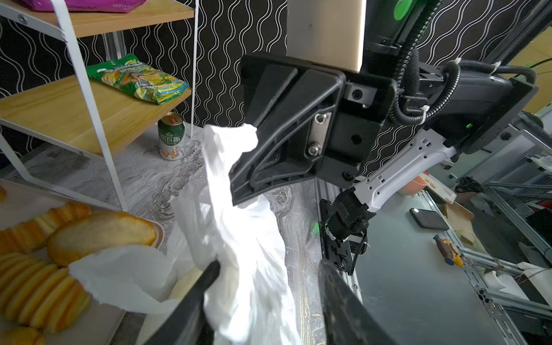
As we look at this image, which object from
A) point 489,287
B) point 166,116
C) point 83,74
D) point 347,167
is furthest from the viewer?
point 489,287

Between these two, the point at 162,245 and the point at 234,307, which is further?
the point at 162,245

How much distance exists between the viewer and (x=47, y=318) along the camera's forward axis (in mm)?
260

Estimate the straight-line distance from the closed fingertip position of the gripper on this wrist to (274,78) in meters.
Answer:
0.097

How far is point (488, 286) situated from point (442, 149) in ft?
1.937

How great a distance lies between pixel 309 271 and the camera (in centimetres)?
45.8

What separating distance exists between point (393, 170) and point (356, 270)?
0.264m

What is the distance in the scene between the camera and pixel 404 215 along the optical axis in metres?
0.717

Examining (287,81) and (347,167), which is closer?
(287,81)

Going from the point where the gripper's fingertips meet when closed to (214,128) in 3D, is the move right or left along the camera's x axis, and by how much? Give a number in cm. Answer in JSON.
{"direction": "left", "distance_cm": 1.9}

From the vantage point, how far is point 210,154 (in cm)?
6.7

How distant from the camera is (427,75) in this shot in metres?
0.221

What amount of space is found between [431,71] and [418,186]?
67.1 cm

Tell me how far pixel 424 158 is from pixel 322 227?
0.298 meters

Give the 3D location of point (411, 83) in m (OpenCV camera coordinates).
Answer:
(0.138, -0.071, 0.190)

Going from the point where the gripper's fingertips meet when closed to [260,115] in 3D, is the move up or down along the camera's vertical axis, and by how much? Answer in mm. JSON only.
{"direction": "up", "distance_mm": 72}

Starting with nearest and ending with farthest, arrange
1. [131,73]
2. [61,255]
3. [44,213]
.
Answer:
[61,255]
[44,213]
[131,73]

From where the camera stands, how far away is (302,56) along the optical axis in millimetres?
132

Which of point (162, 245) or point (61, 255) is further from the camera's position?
point (162, 245)

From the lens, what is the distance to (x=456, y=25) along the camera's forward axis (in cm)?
48.1

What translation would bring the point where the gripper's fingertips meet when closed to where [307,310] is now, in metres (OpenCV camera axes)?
(0.076, 0.238, 0.306)

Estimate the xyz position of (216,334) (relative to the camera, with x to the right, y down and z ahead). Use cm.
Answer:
(-2.0, 5.8, 6.9)

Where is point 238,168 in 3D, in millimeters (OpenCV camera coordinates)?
(-13, 3, 80)

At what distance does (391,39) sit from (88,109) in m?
0.344

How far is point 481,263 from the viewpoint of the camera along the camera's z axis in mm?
655

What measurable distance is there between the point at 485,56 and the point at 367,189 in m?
0.484

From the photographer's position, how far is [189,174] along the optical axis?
21.06 inches
